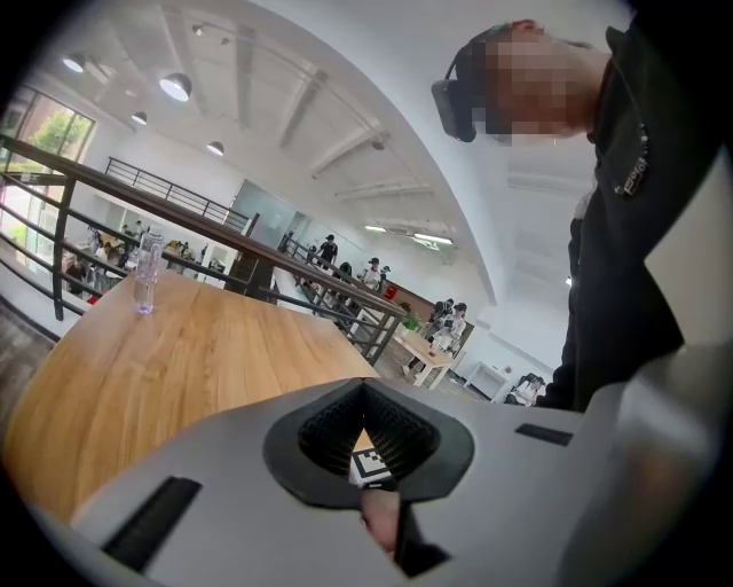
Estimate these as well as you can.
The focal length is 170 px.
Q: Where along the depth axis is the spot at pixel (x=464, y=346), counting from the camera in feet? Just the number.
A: 12.6
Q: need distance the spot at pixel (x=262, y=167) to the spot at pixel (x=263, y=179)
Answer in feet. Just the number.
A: 1.2
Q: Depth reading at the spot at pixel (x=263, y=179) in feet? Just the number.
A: 14.2
